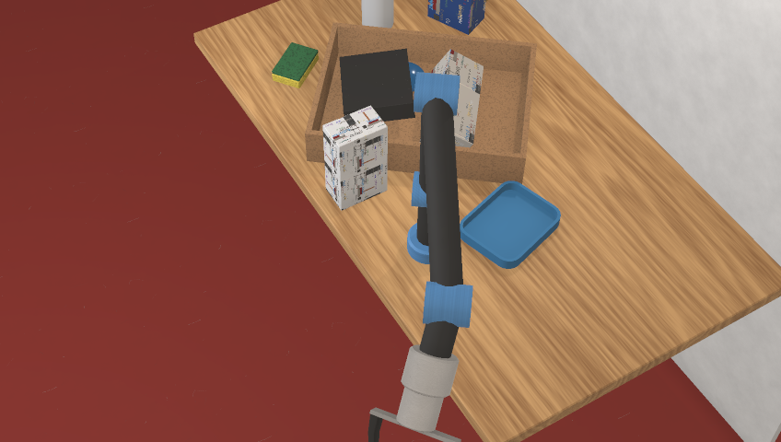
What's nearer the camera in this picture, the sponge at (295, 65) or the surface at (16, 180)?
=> sponge at (295, 65)
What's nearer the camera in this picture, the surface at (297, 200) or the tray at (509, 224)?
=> tray at (509, 224)
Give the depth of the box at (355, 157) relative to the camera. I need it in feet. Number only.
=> 6.8
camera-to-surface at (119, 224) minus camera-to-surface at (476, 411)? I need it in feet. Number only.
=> 4.2
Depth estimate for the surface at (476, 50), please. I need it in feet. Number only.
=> 7.7
